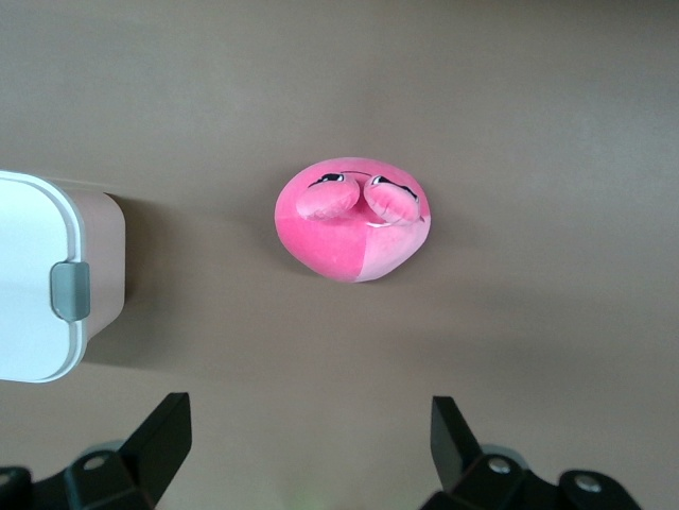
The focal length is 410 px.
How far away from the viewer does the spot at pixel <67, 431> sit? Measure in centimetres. 64.1 cm
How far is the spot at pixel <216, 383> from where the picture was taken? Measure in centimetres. 61.7 cm
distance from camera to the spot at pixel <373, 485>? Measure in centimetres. 64.2 cm
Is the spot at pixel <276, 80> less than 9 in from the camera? No
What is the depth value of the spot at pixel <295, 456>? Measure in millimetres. 637 mm
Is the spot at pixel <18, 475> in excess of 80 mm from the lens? Yes
